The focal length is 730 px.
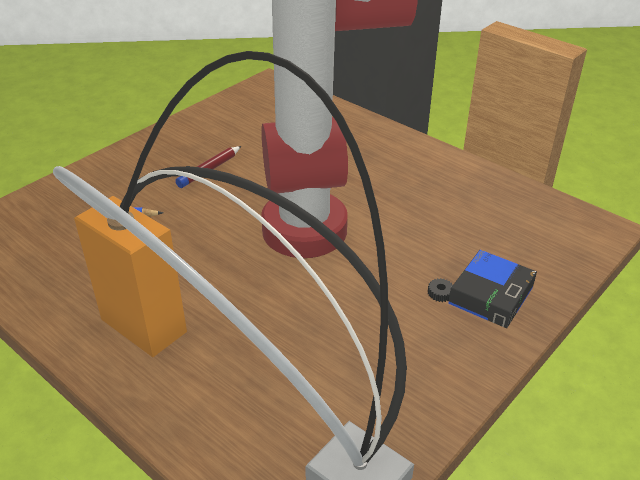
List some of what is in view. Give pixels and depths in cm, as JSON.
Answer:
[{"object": "gear", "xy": [439, 290], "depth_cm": 87.4}, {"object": "marker", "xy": [210, 163], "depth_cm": 107.9}]

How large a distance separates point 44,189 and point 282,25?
1.616 feet

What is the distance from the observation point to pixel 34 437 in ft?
6.036

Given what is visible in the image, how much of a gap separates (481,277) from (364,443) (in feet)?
0.973

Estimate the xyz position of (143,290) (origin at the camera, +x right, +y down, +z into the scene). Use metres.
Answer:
(-0.181, 0.052, 0.744)

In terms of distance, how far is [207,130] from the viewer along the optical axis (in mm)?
1179

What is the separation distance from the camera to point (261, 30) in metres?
3.673

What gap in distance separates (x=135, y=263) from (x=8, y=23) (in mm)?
3315

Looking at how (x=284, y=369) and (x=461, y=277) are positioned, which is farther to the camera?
(x=461, y=277)

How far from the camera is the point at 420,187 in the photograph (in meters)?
1.058

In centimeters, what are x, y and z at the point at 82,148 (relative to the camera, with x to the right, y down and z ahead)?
(-94.4, -36.4, 288.5)

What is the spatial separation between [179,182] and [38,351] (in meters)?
0.333

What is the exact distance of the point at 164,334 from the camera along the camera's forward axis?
0.802 m

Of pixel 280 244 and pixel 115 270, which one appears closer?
pixel 115 270

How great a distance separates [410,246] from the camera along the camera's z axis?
0.955 metres

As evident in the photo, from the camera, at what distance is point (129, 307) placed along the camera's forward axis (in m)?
0.775

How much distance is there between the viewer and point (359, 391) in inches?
30.32

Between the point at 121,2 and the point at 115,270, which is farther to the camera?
the point at 121,2
